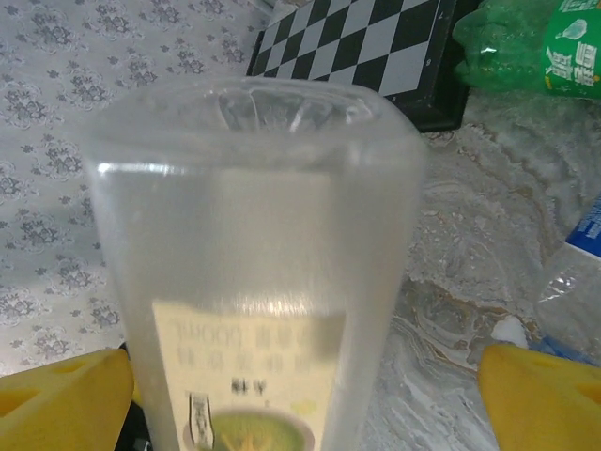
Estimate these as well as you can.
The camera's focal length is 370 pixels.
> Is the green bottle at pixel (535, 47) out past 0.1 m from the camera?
Yes.
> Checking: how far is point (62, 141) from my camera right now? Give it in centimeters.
55.0 cm.
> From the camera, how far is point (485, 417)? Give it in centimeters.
22.2 cm.
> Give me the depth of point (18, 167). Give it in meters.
0.525 m.
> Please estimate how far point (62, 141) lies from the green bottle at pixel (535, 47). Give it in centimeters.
60.4 cm.
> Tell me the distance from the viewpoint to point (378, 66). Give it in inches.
12.7 in.
